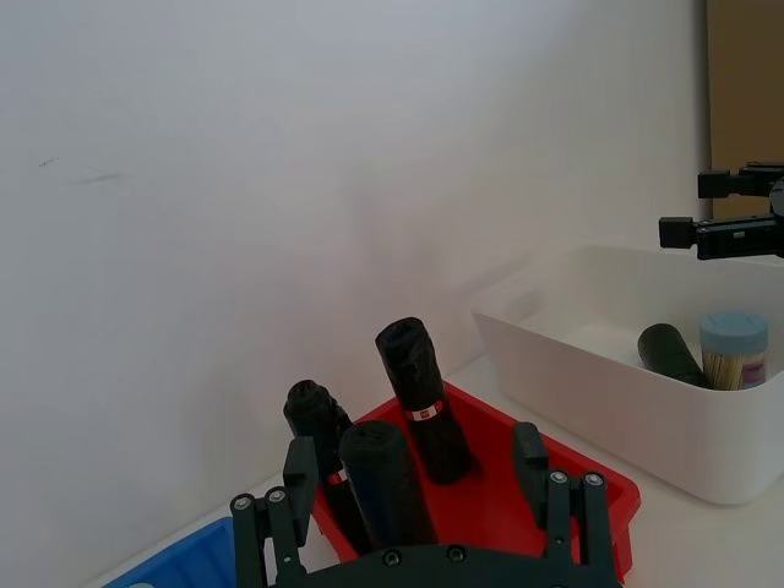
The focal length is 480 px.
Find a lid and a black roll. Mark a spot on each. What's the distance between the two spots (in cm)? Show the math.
Lid: at (728, 333), depth ≈ 40.8 cm
Black roll: at (404, 343), depth ≈ 39.2 cm
Offset in the image plane ≈ 27.7 cm
Depth offset = 40.8 - 39.2 = 1.6 cm
Distance = √(offset in the image plane² + depth offset²) = √(27.7² + 1.6²) = 27.7 cm
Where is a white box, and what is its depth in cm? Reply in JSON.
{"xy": [561, 325], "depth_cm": 60.8}
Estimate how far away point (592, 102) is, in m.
0.674
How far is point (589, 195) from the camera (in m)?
0.703
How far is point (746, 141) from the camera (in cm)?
72.8
